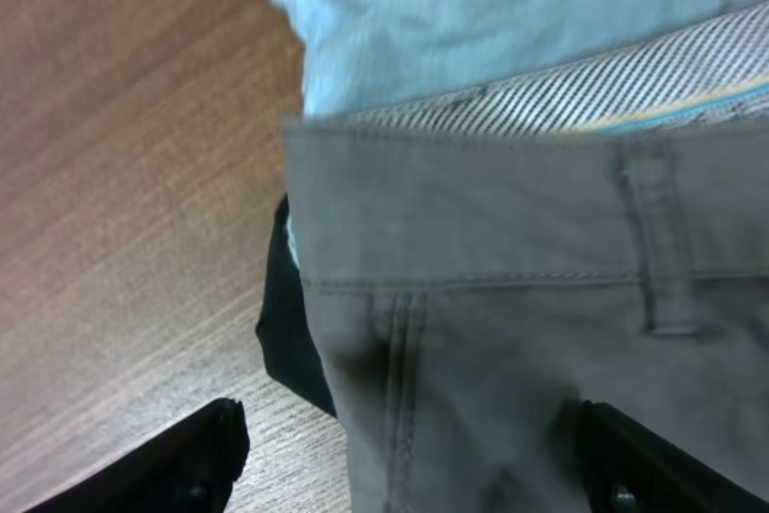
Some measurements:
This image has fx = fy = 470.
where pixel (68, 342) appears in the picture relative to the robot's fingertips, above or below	Above.
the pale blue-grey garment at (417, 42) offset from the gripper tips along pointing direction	7.9 centimeters.
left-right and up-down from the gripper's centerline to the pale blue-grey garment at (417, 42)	Right 0.2 centimeters; up 6.9 centimeters.
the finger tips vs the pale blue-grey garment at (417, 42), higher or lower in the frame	Lower.
